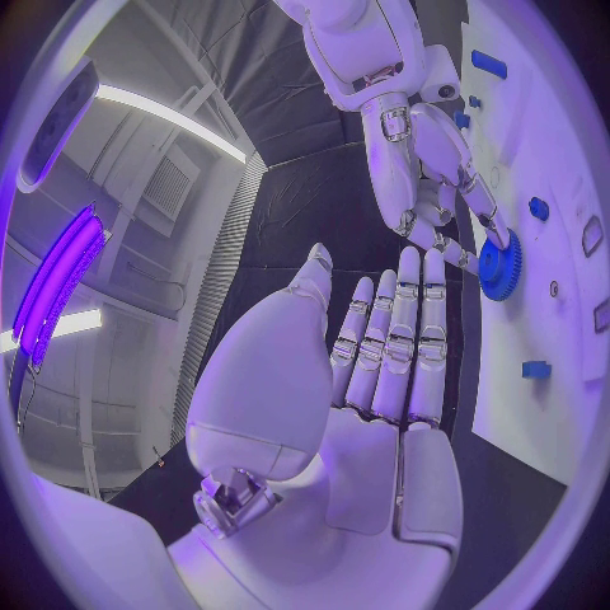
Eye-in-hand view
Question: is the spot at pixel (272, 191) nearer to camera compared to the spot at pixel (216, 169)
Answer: yes

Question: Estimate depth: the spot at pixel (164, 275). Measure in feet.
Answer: 5.1 ft

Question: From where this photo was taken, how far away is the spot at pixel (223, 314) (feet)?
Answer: 3.5 ft

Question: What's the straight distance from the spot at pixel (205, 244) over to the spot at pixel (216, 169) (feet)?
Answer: 3.5 ft

